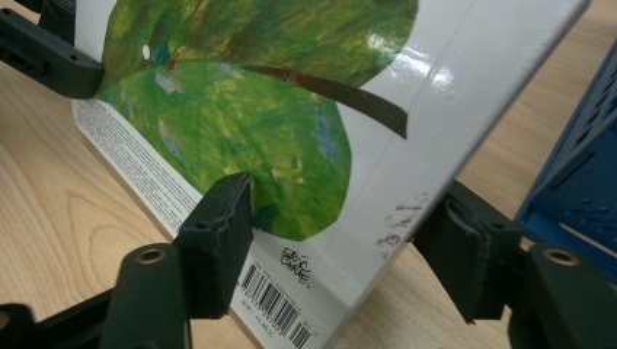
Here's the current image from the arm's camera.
Camera distance of pixel <249, 130> in millimetres? 92 mm
If you measured from the camera, would pixel <269, 74> or pixel <374, 294> be closer? pixel <269, 74>
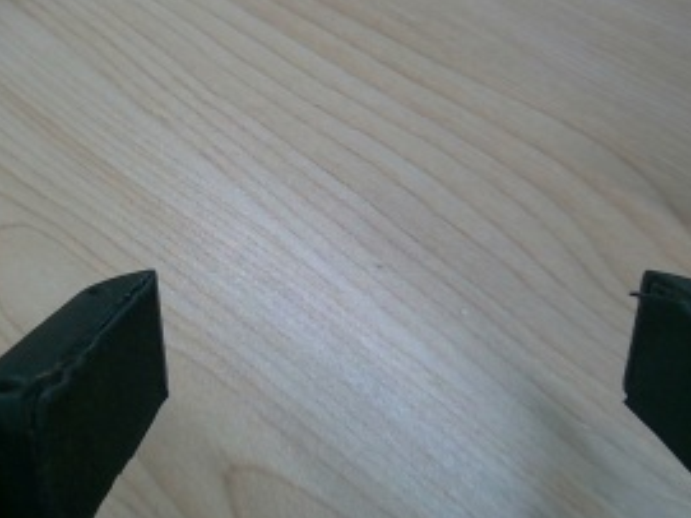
Camera distance of pixel <228, 72> in millimetres? 183 mm
If you measured from the camera, would pixel <421, 389> or pixel <24, 269> be closer? pixel <421, 389>
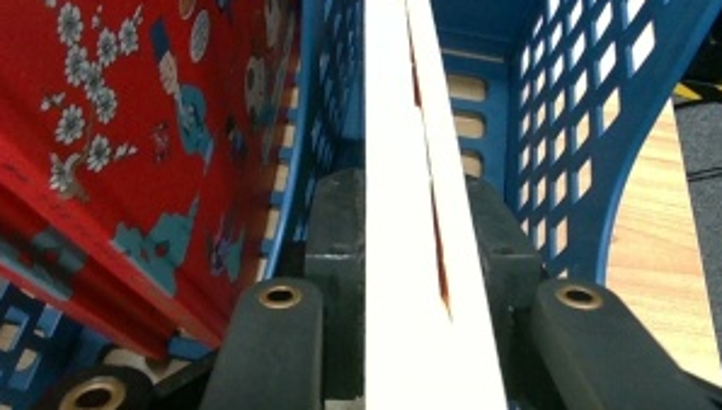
Camera distance of pixel <497, 122> in millimetres? 261 mm
If you measured from the camera, would pixel <199, 18> or pixel <660, 144> be closer? pixel <199, 18>
